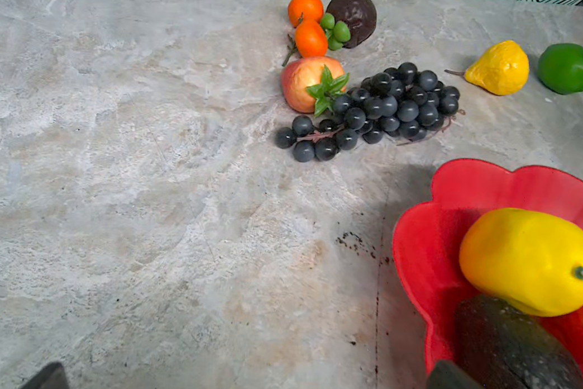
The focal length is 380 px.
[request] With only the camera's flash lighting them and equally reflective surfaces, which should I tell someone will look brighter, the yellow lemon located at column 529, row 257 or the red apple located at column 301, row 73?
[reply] The yellow lemon
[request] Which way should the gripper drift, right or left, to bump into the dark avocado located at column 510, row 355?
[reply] Right
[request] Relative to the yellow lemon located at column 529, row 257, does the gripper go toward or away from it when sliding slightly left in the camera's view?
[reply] Away from
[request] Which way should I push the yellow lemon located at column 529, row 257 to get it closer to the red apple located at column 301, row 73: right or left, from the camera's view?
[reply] Left
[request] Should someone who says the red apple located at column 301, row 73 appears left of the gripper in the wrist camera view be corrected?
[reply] Yes
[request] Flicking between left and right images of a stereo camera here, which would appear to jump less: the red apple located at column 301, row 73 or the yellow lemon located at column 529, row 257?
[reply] The red apple
